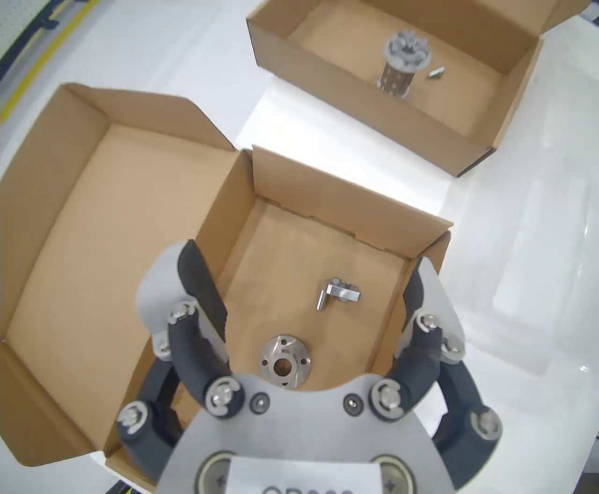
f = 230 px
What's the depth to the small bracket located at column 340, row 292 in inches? 9.5
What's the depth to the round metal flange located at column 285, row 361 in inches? 9.7
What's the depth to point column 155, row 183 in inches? 8.9
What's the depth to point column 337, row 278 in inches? 10.0
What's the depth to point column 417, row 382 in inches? 2.6
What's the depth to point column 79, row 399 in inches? 7.3
